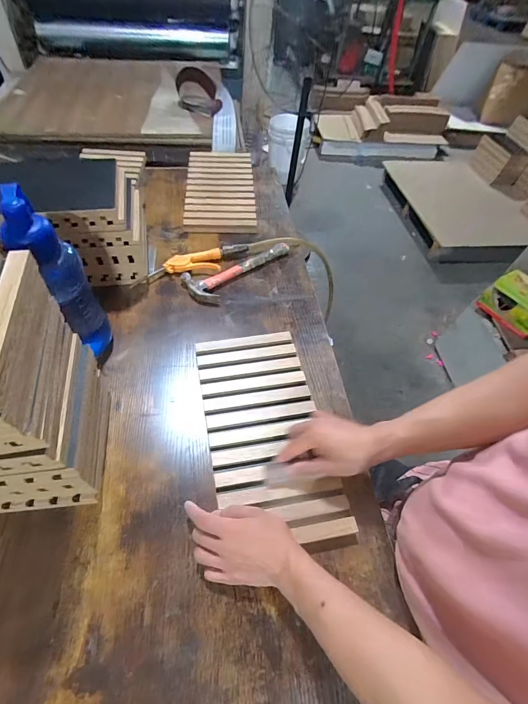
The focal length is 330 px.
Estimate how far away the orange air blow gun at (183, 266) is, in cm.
73.9
